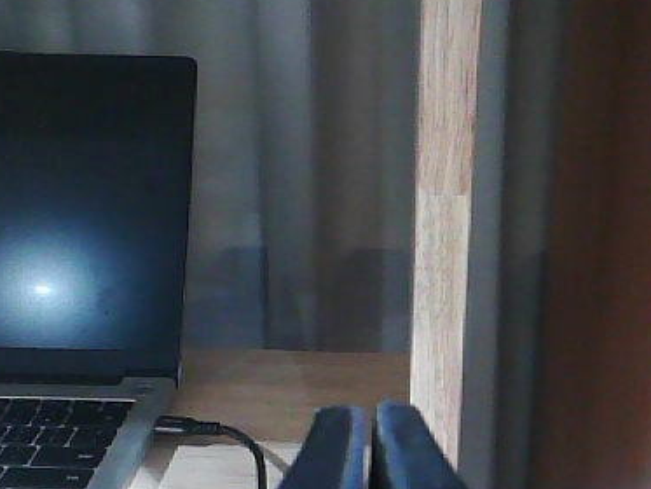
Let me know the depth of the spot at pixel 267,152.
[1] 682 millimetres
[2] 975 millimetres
1
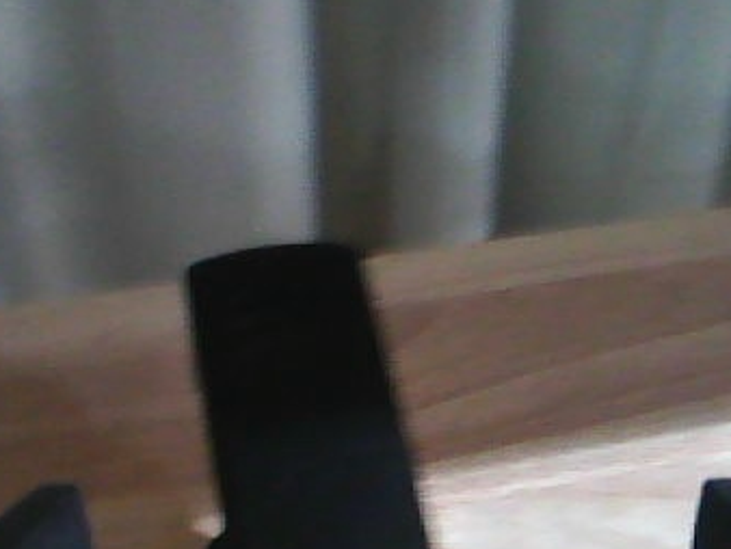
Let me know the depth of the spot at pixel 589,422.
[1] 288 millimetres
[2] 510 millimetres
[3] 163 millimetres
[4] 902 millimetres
1
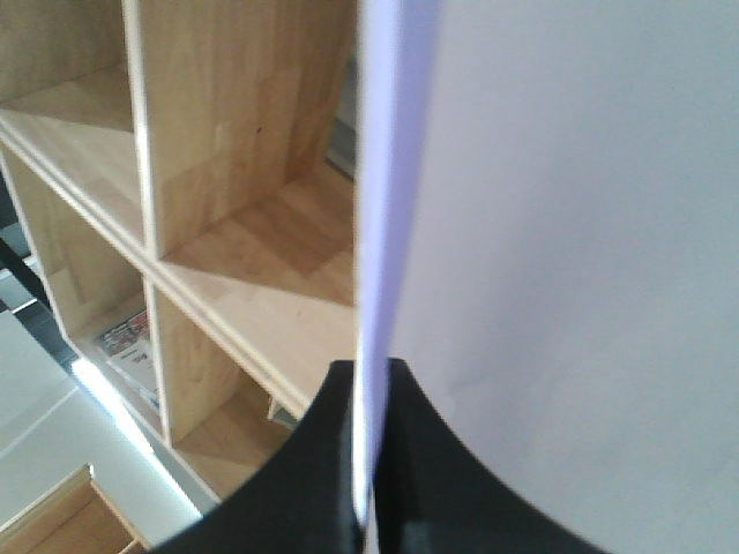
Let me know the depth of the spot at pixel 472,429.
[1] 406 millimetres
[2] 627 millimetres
1
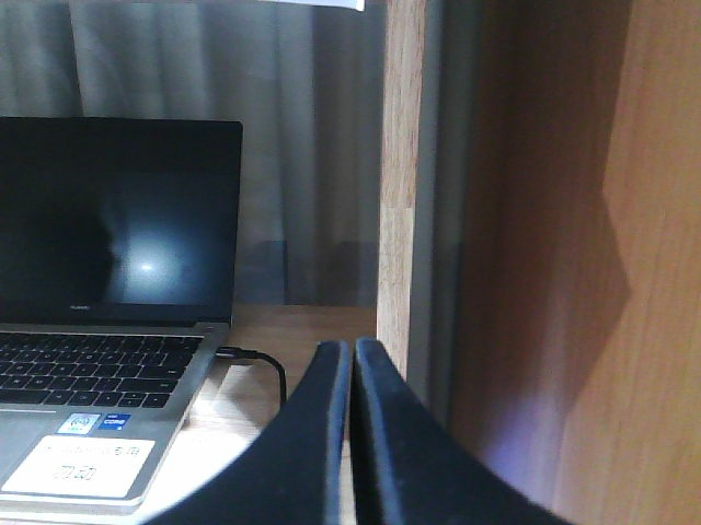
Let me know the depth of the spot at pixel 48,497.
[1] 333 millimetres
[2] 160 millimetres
1
